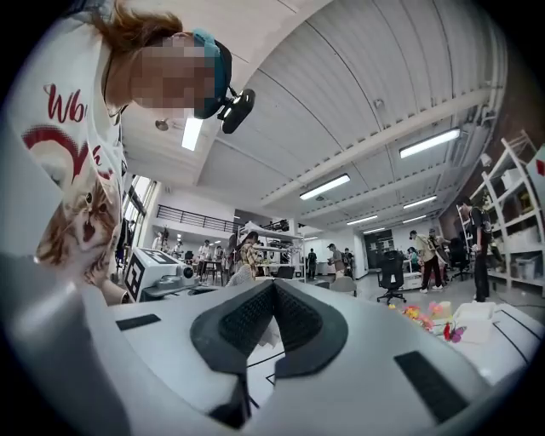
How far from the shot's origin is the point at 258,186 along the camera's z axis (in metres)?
3.357

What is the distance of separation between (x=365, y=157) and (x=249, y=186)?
2871mm

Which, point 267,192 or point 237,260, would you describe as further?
point 267,192

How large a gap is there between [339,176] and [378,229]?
160.03 inches

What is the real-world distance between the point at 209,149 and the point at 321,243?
16.526 ft

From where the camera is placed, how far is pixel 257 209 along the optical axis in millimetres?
4537

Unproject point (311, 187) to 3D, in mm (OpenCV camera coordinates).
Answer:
(999, -780, 3376)

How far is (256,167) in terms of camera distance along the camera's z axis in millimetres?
2664

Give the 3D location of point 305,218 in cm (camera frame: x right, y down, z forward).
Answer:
(118.4, 8.0, 486.1)

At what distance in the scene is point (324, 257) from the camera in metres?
4.945

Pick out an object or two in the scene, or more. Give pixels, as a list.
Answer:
- white box (474, 312)

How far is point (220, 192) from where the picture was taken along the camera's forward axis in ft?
11.699

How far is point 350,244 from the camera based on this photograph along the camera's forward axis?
15.381ft

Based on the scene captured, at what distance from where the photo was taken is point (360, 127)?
1.592 metres

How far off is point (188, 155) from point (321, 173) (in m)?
2.750

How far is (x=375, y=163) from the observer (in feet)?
7.589

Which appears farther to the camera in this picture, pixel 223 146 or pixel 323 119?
pixel 223 146
